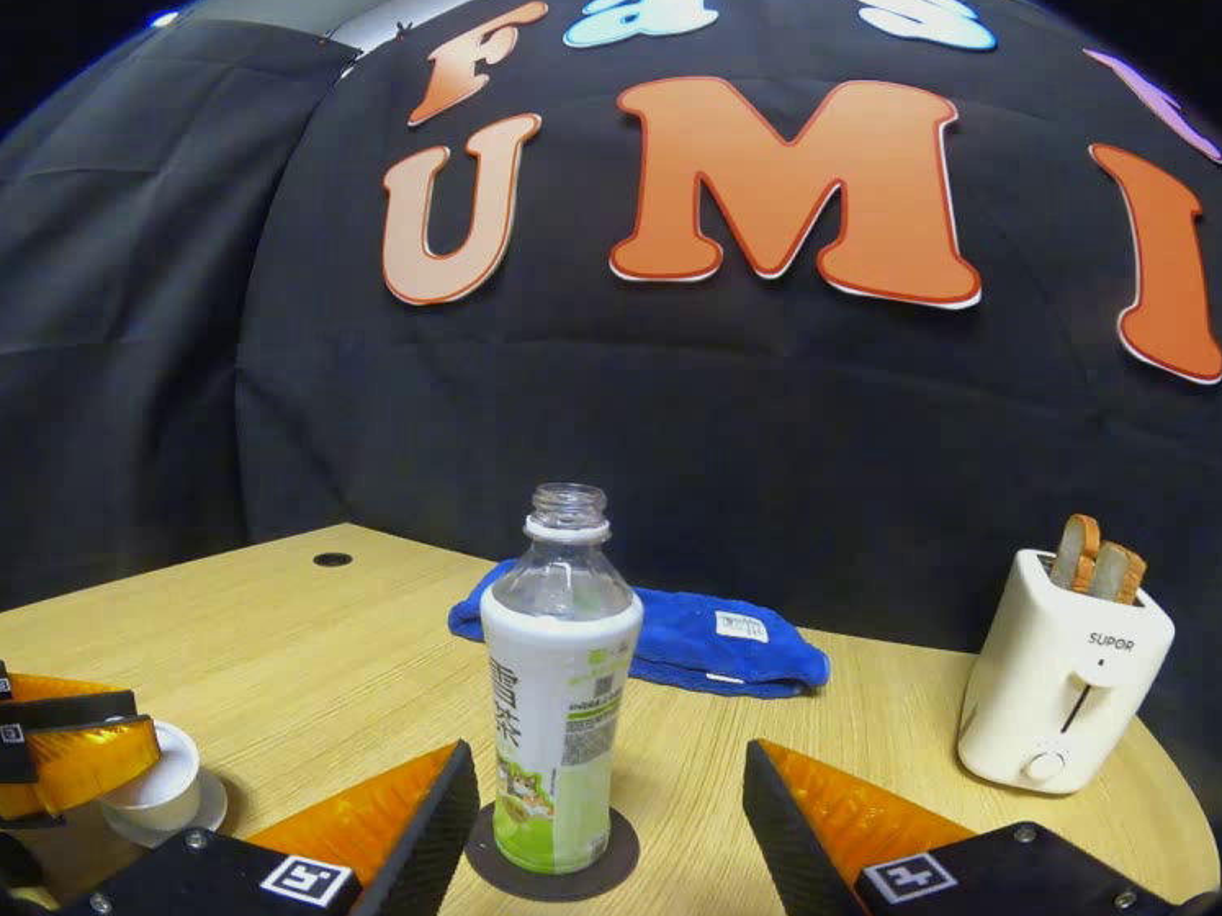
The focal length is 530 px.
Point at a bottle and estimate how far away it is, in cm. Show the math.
Location: (555, 709)
Endpoints: (491, 678), (627, 678)
Size in pixels = 627 - 491 = 136 px
Physical size ~ 5.0 cm
Distance = focal length * physical size / size in pixels = 530 * 5.0 / 136 = 19.5 cm
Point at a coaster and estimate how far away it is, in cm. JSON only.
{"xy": [552, 874], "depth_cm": 22.8}
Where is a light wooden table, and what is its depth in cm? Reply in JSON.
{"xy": [290, 646], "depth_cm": 45.7}
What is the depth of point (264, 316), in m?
0.90
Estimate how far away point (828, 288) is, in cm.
43.7
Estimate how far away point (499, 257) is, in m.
0.62
